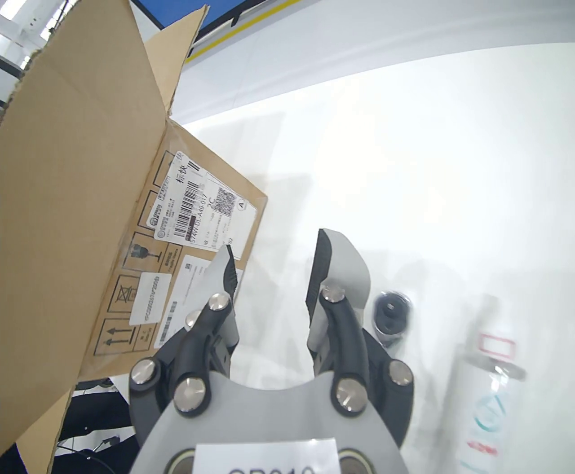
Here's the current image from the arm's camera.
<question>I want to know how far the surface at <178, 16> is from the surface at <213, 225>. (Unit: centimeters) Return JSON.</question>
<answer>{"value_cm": 276.5}</answer>
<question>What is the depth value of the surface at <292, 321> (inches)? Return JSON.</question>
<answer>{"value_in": 9.6}</answer>
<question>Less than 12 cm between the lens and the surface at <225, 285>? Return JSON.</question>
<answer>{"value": true}</answer>
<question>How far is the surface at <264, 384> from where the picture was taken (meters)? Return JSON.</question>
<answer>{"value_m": 0.240}</answer>
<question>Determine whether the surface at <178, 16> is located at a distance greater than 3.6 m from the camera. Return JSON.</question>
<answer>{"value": false}</answer>
